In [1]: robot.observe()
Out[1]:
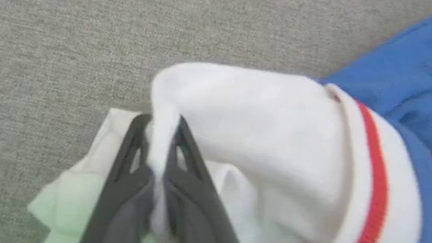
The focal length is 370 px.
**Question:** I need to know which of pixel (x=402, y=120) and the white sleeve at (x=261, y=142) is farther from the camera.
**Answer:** I think pixel (x=402, y=120).

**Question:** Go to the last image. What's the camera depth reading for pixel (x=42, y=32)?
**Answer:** That's 13.1 cm.

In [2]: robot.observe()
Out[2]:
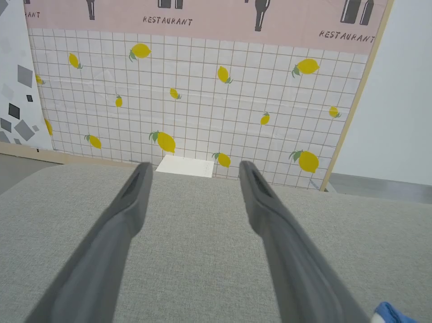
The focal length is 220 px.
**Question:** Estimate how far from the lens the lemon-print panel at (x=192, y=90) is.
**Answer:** It's roughly 82.4 cm from the lens.

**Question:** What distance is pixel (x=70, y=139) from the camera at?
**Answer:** I'd estimate 94.6 cm.

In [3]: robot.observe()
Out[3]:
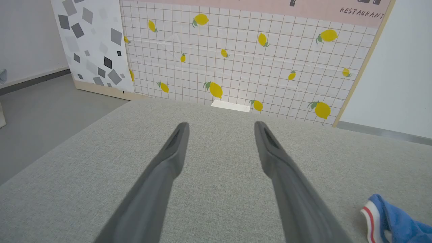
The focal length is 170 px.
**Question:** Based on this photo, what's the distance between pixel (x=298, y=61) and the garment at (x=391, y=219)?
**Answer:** Roughly 74.6 cm in a straight line.

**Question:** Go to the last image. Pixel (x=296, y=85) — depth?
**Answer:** Estimated at 84.2 cm.

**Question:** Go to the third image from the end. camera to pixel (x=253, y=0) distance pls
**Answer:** It's roughly 17.0 cm from the lens.

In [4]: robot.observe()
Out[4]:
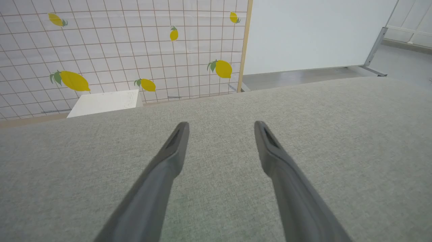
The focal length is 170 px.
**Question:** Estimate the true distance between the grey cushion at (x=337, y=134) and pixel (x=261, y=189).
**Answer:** Around 12.7 cm, point to point.

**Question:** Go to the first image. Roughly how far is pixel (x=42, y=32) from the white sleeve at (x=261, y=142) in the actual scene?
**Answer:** approx 9.1 cm

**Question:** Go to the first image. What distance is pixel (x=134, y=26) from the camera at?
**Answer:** 14.5 cm from the camera.

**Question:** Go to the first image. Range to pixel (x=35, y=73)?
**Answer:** Looks like 12.6 cm.

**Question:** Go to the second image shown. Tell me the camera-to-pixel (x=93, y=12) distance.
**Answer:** I'd estimate 70.5 cm.

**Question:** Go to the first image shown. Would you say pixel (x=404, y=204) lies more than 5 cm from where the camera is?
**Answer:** yes

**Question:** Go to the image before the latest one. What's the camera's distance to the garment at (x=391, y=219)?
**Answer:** The depth is 17.7 cm.

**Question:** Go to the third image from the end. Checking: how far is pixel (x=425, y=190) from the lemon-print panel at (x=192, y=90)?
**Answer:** Straight line: 123.9 cm.

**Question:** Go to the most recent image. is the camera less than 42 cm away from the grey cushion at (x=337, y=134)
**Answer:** yes

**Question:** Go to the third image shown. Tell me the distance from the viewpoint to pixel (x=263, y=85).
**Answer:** Maybe 88.6 cm.

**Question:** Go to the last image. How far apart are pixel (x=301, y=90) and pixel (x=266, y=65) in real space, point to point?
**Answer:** Straight line: 78.9 cm.

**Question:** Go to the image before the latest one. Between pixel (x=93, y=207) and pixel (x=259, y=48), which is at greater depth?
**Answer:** Pixel (x=259, y=48) is the farther one.

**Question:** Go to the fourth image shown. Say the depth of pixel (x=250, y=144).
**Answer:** The depth is 17.2 cm.

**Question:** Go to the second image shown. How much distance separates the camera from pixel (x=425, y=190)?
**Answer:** 117.1 cm from the camera.

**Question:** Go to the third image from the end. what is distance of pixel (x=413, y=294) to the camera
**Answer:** I'd say 25.9 cm.

